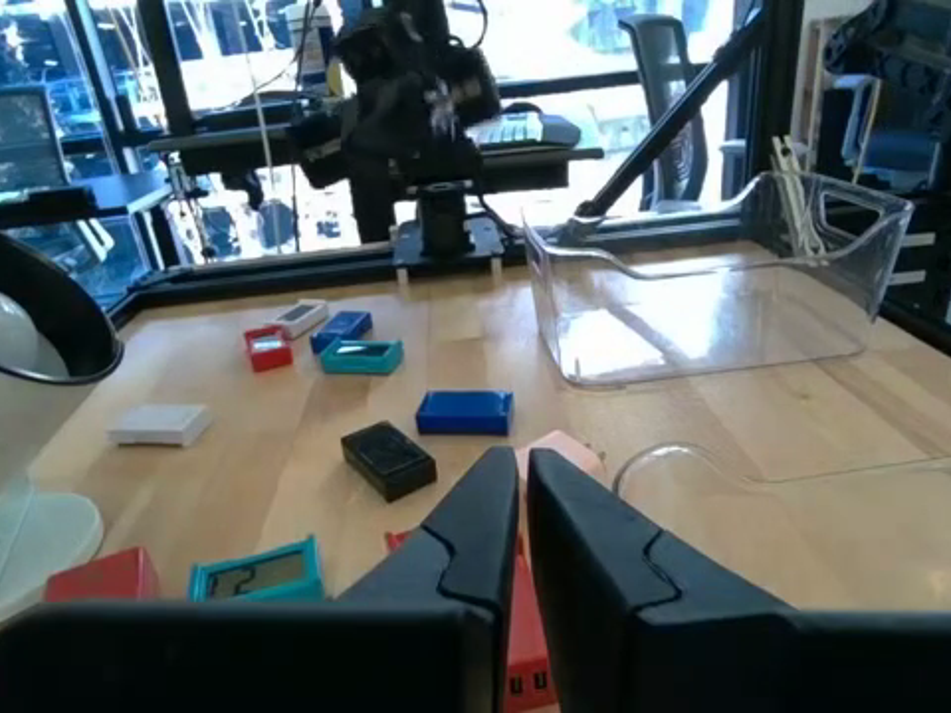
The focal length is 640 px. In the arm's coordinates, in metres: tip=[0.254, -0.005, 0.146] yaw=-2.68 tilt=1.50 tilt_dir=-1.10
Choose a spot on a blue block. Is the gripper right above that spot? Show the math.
Blue block: at (464, 412)
Going straight down, the gripper lands: below the image
Offset right in the image ~ -0.021 m
Offset up in the image ~ 0.288 m
Image right, in the arm's axes = (cos(yaw), sin(yaw)) = (cos(-2.68), sin(-2.68)) = (-0.895, -0.445)
Image up, in the arm's axes = (-sin(yaw), cos(yaw)) = (0.445, -0.895)
Move = offset right * image right + offset up * image up = -0.021 * (-0.895, -0.445) + 0.288 * (0.445, -0.895) = (0.147, -0.248) m
Target = tip + move = (0.254, -0.005) + (0.147, -0.248) = (0.401, -0.253) m
Length of the move = sqrt(0.147**2 + (-0.248)**2) = 0.288 m
Lined up (within 0.02 m)? 0.288 >= 0.02, so no
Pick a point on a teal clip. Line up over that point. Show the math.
Teal clip: at (359, 355)
Going straight down, the gripper lands: below the image
Offset right in the image ~ -0.111 m
Offset up in the image ~ 0.409 m
Image right, in the arm's axes = (cos(yaw), sin(yaw)) = (cos(-2.68), sin(-2.68)) = (-0.895, -0.445)
Image up, in the arm's axes = (-sin(yaw), cos(yaw)) = (0.445, -0.895)
Move = offset right * image right + offset up * image up = -0.111 * (-0.895, -0.445) + 0.409 * (0.445, -0.895) = (0.281, -0.317) m
Target = tip + move = (0.254, -0.005) + (0.281, -0.317) = (0.535, -0.322) m
Length of the move = sqrt(0.281**2 + (-0.317)**2) = 0.424 m
Already lined up (within 0.02 m)? 0.424 >= 0.02, so no
